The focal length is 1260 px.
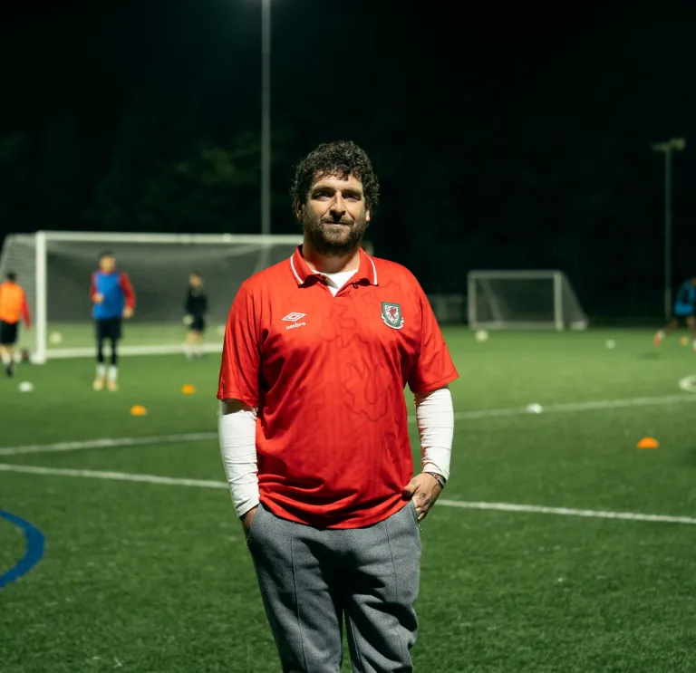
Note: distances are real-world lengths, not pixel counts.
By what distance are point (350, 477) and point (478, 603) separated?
2930 millimetres

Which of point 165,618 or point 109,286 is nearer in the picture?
point 165,618

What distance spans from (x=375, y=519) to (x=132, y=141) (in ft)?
211

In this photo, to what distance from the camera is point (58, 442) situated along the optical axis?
41.5 ft

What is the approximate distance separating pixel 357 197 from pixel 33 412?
12.8 metres

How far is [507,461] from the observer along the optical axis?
11086 mm

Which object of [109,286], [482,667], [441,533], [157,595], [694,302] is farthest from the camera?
[694,302]

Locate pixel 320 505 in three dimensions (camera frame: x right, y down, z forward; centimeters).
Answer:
(-8, 48, 355)

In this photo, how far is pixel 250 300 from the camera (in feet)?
11.7

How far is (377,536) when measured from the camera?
359cm

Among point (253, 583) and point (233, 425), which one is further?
point (253, 583)

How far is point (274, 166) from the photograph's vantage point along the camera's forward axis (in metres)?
62.2

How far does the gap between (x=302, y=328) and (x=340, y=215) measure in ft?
1.14

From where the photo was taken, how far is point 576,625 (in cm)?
582

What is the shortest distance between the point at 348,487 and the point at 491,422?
35.8ft

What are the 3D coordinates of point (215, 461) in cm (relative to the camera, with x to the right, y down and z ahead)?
(-118, 111, 1121)

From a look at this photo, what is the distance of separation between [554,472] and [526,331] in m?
33.0

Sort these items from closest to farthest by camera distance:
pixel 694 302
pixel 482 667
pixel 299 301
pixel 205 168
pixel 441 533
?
pixel 299 301 < pixel 482 667 < pixel 441 533 < pixel 694 302 < pixel 205 168

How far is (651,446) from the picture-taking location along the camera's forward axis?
11.9 meters

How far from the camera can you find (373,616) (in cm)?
360

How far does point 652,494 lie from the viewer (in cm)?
933

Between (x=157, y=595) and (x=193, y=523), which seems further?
(x=193, y=523)

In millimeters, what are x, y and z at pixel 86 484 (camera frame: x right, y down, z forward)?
(-2072, 1171, 10000)
